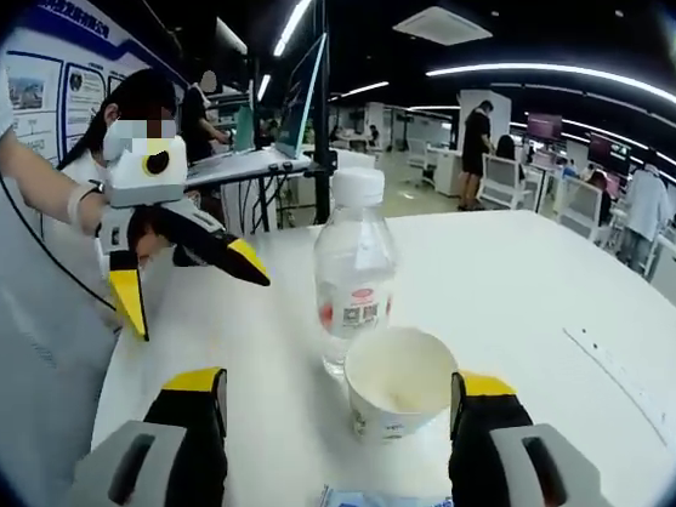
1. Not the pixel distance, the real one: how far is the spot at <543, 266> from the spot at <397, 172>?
4.75 metres
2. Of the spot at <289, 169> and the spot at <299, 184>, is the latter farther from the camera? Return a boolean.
true
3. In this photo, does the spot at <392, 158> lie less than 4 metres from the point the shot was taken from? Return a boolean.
false
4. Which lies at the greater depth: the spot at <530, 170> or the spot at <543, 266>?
the spot at <530, 170>
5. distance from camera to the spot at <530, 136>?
2.32 metres
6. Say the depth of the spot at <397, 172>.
4.80 metres
